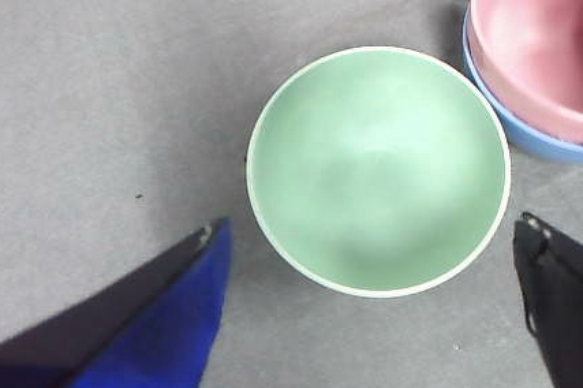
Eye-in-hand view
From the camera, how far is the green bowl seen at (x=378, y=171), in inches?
16.7 inches, roughly.

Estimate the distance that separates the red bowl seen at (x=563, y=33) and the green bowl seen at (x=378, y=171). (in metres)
Looks like 0.164 metres.

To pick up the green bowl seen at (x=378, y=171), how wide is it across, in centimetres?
15.0 centimetres or so.

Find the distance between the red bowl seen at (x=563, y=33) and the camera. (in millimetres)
About 442 millimetres from the camera.

